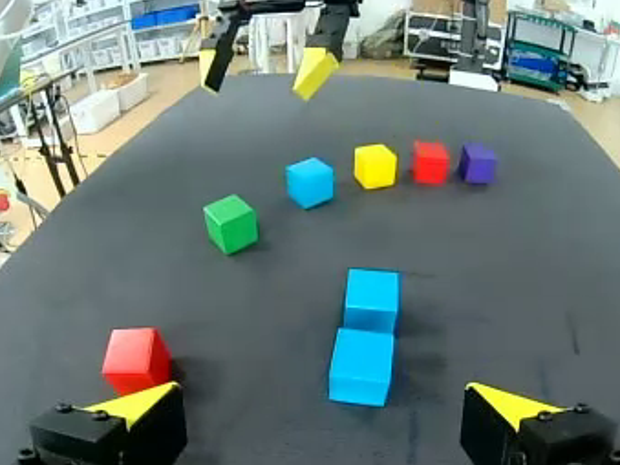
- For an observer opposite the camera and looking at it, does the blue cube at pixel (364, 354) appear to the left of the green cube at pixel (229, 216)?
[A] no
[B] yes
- B
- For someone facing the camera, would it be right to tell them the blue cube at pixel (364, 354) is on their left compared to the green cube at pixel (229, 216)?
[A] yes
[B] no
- A
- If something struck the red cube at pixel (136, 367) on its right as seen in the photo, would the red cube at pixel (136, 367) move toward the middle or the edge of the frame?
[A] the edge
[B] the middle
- A
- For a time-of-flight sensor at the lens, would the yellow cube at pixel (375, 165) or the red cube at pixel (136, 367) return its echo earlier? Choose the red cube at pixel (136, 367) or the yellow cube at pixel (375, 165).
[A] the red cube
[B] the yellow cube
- A
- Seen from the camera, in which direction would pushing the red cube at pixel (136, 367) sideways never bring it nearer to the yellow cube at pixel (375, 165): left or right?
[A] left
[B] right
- A
